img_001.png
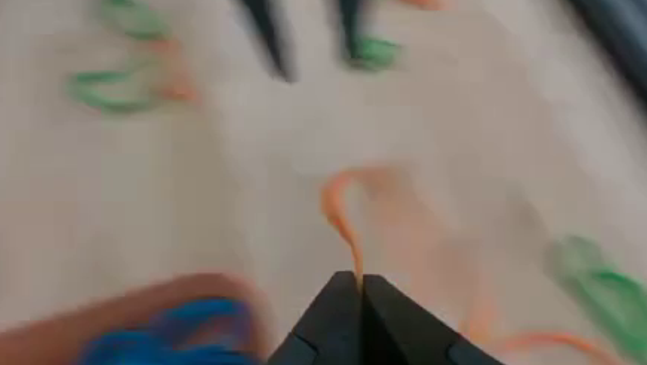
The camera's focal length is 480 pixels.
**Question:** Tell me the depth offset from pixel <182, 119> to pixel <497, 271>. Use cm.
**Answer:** -5.5 cm.

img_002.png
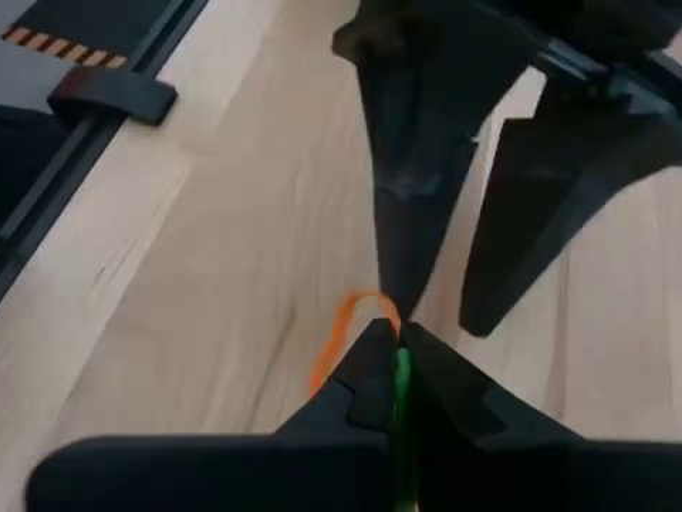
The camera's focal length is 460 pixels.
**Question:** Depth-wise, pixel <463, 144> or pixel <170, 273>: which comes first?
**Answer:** Going with pixel <463, 144>.

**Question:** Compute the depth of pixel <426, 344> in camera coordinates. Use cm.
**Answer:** I'd estimate 8.9 cm.

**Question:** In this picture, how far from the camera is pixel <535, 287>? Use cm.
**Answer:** The depth is 20.8 cm.

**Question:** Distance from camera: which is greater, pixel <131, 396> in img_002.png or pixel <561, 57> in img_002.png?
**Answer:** Pixel <131, 396> in img_002.png, by depth.

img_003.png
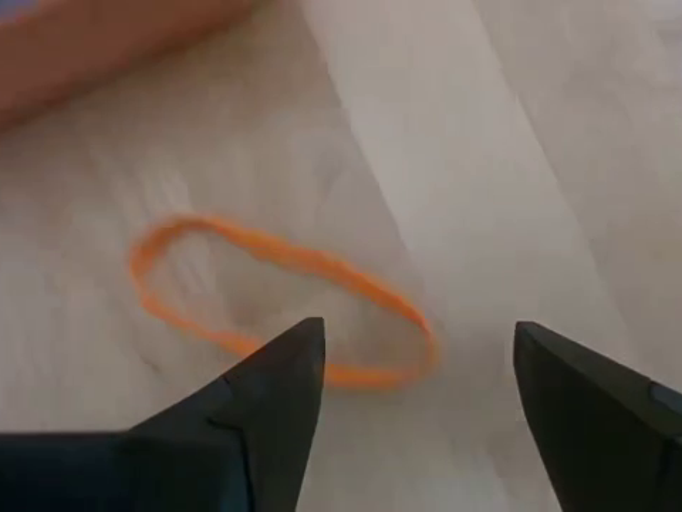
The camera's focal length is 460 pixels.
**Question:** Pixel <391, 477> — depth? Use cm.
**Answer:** Looks like 11.4 cm.

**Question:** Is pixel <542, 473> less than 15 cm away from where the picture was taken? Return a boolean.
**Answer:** true

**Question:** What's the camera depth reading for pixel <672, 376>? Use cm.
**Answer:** 11.4 cm, roughly.

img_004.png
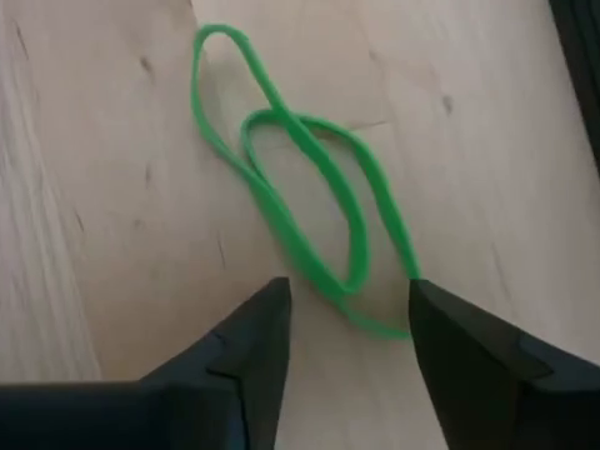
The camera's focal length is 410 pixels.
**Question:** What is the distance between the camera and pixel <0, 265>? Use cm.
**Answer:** Around 10.0 cm.

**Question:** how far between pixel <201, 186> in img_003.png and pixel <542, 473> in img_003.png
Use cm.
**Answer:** ~11.6 cm

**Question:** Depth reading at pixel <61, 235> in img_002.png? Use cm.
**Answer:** The camera is 20.5 cm from pixel <61, 235> in img_002.png.

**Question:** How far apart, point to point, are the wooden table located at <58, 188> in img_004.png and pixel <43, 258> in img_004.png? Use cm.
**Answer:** Around 1.8 cm, point to point.

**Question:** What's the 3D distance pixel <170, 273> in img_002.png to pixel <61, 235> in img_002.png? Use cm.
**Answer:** About 5.3 cm apart.

